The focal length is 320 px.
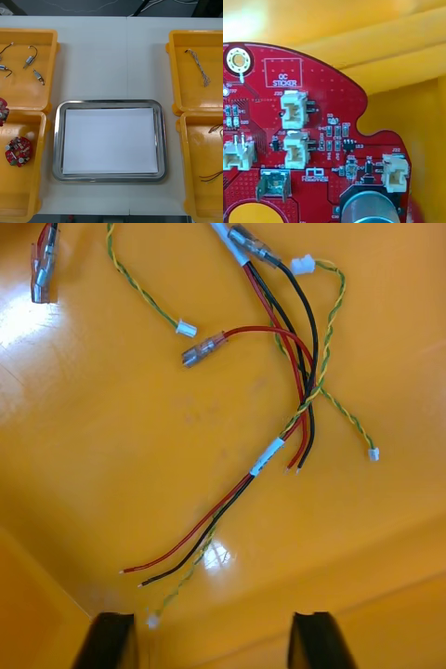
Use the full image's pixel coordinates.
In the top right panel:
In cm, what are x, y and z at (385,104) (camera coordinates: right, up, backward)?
(3.4, 0.4, -22.3)

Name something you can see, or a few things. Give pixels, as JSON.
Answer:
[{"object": "circuit board", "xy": [259, 175]}]

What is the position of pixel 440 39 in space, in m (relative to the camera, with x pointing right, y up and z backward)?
(0.049, 0.033, -0.157)

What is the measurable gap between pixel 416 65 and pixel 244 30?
0.114 m

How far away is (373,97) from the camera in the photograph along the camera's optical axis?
222mm

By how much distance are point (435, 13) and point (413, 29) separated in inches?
0.48

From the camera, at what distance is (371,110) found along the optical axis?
0.223 meters

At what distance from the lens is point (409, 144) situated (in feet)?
0.746

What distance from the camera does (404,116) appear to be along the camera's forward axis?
224 mm

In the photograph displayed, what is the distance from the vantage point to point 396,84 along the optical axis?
15.8 centimetres

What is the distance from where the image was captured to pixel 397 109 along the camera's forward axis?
0.733 feet

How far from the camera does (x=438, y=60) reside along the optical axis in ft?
0.517

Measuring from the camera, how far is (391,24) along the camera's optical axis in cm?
15.4

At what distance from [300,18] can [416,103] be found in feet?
0.312

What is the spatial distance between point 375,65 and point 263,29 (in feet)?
0.299
